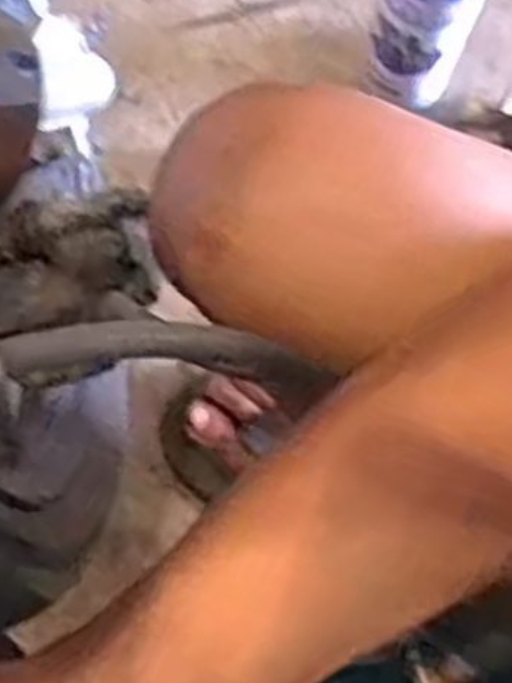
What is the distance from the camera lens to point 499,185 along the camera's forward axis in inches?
16.16

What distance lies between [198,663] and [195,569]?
22mm

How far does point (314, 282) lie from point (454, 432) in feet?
0.239

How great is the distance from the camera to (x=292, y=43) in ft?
2.900

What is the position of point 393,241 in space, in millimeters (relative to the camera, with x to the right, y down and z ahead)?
(46, -34, 384)

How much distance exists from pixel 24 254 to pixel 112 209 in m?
0.042

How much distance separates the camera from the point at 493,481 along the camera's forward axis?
33.1cm

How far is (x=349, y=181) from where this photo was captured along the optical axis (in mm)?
387

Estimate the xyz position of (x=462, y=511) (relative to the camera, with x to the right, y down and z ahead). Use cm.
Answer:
(5.7, 4.6, 33.3)

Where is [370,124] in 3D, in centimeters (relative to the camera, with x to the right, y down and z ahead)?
(4.1, -7.8, 40.3)

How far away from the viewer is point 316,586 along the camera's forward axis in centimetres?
30.9

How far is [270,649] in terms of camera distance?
0.301m

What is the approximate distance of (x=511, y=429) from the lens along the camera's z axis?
13.11 inches

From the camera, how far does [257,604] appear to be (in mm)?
300

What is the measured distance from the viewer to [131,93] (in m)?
0.884
